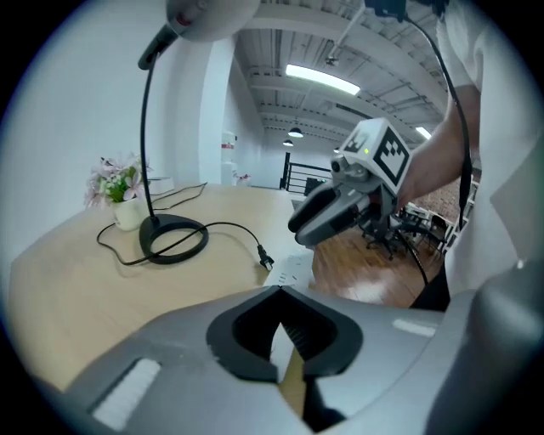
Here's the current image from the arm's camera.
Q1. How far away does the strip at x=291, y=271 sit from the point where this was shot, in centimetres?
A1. Estimated at 18.3 cm.

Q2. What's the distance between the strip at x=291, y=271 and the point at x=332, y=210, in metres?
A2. About 0.106 m.

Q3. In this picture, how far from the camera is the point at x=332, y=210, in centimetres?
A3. 14.9 cm from the camera.

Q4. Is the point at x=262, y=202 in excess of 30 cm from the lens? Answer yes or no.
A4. Yes

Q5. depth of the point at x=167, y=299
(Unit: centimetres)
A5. The point at x=167, y=299 sits about 13.1 cm away.

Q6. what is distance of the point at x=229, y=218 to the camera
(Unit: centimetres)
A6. Roughly 36.5 cm from the viewpoint.

